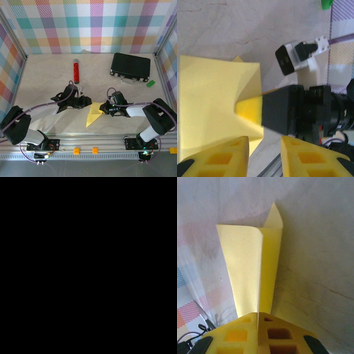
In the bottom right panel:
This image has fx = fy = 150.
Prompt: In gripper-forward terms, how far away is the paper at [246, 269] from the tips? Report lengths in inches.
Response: 1.1

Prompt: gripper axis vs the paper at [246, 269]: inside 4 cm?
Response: yes

